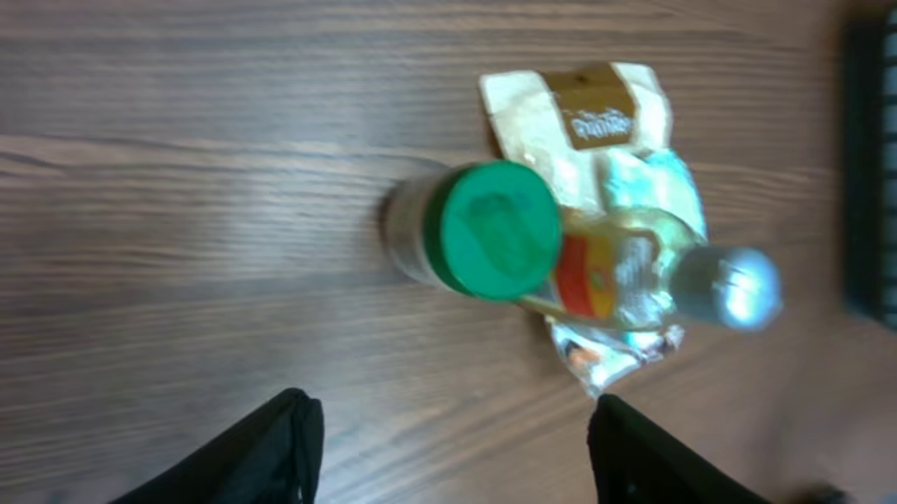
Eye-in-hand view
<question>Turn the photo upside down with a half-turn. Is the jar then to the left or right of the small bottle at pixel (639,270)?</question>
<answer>Right</answer>
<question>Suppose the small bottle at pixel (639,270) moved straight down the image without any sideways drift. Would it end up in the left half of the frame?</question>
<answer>No</answer>
